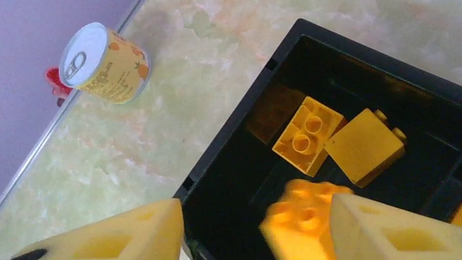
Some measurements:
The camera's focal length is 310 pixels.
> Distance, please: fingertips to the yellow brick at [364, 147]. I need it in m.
0.122
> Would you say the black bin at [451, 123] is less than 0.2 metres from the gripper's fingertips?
Yes
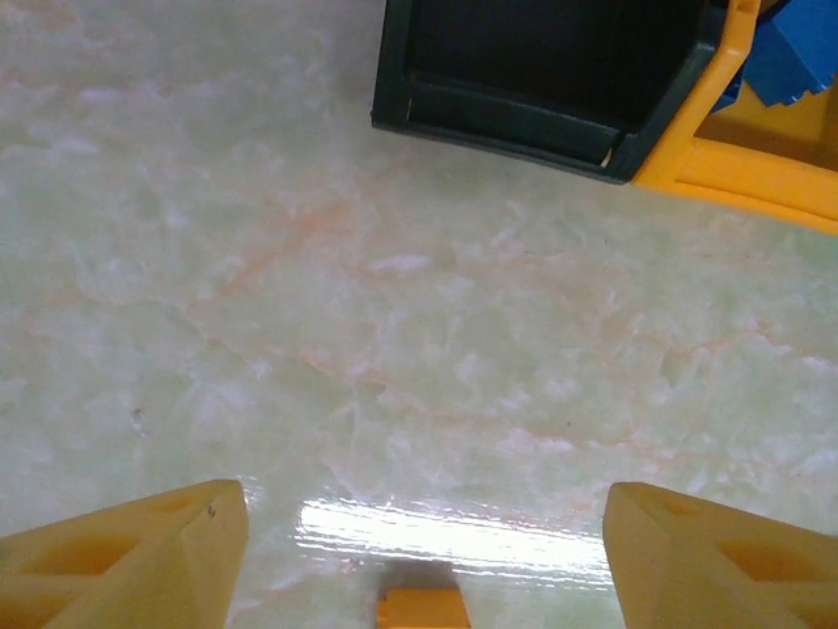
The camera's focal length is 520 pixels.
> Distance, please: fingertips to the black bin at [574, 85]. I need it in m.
0.228
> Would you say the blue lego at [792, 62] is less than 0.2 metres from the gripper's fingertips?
No
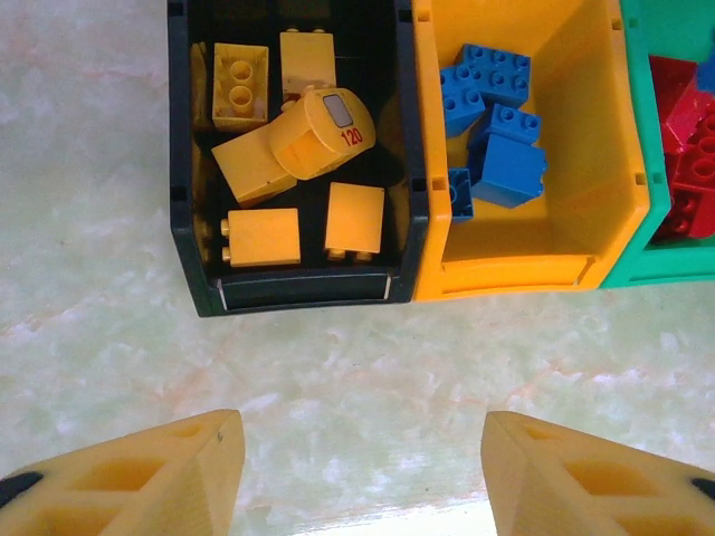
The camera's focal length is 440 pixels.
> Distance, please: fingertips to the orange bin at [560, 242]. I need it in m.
0.243
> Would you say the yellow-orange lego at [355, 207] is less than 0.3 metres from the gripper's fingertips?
Yes
